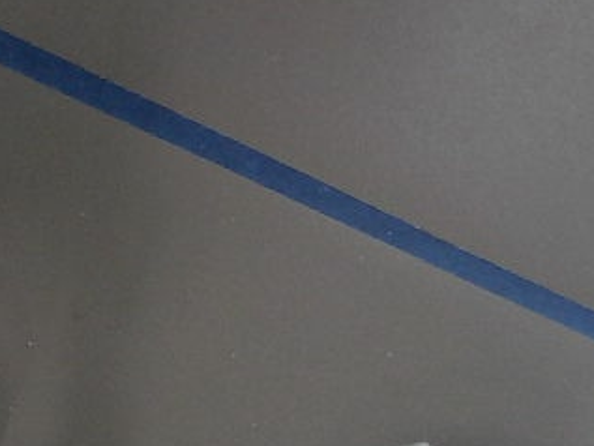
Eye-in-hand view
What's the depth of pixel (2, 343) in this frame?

269 mm.

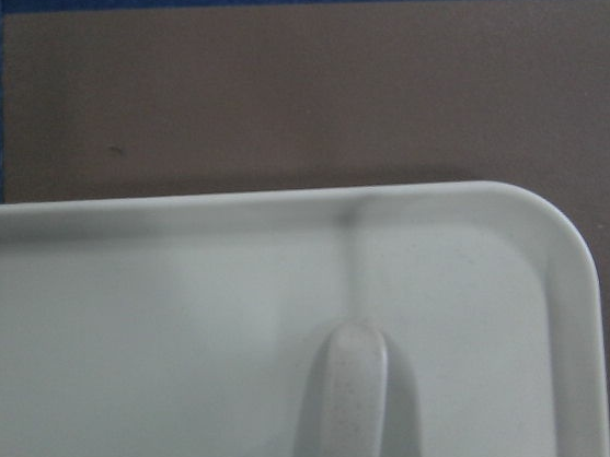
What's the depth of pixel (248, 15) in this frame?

166 mm.

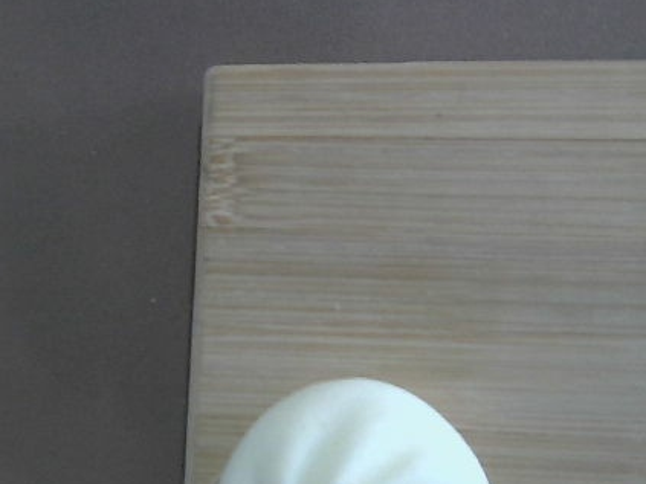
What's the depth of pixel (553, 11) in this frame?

191 mm.

